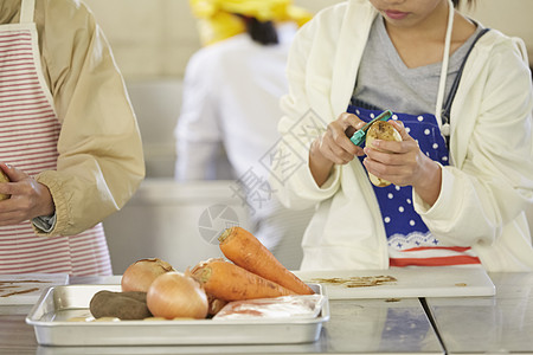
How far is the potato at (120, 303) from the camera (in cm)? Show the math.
Edge pixels: (89, 308), (149, 311)
True span: about 8.2 cm
Span in the image = sqrt((149 - 89)^2 + (311 - 308)^2) = 60 px
Focal length: about 1370 px
Depth = focal length * true span / span in the image = 1370 * 8.2 / 60 = 187.2 cm
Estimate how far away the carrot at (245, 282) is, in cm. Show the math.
Edge pixels: (188, 273), (294, 294)
True span: about 15.0 cm
Span in the image = sqrt((294 - 188)^2 + (294 - 273)^2) = 108 px
Depth = focal length * true span / span in the image = 1370 * 15.0 / 108 = 190.3 cm
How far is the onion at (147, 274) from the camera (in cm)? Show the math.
Edge pixels: (122, 290), (162, 260)
True span: about 7.1 cm
Span in the image = sqrt((162 - 122)^2 + (290 - 260)^2) = 50 px
Depth = focal length * true span / span in the image = 1370 * 7.1 / 50 = 194.5 cm
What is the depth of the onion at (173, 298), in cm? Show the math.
Edge pixels: (146, 299), (208, 299)
True span: about 8.2 cm
Span in the image = 208 - 146 = 62 px
Depth = focal length * true span / span in the image = 1370 * 8.2 / 62 = 181.2 cm
